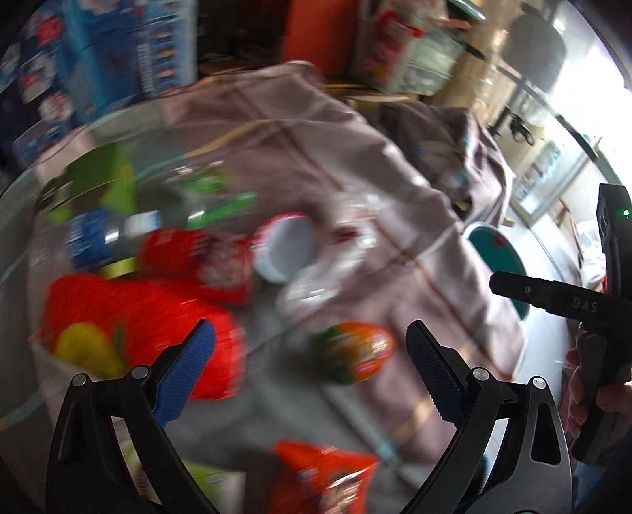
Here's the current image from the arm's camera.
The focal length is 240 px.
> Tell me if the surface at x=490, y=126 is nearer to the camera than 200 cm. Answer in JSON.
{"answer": true}
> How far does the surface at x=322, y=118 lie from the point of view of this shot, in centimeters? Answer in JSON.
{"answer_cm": 34.2}
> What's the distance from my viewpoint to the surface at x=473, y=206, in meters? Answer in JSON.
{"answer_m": 0.442}
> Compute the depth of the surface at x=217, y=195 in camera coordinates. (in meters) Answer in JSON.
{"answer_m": 0.229}
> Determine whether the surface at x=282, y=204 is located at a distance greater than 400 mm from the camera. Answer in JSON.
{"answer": false}
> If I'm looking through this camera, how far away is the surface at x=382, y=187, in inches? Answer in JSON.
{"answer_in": 12.1}
